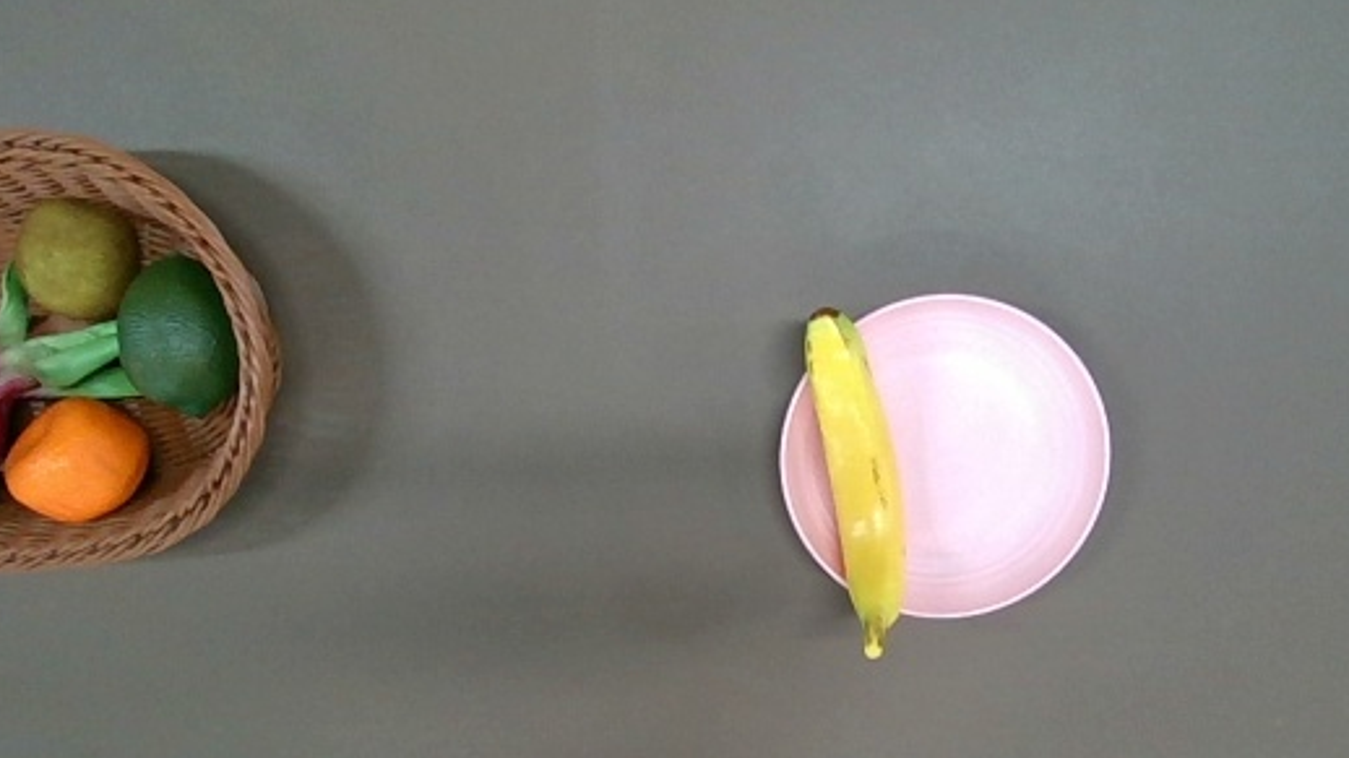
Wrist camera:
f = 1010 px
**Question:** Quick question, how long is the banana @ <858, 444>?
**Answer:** 7.2 inches

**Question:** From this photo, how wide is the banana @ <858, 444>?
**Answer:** 1.5 inches

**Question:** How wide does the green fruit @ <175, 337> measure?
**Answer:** 2.4 inches

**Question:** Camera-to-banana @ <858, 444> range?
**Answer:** 22.4 inches

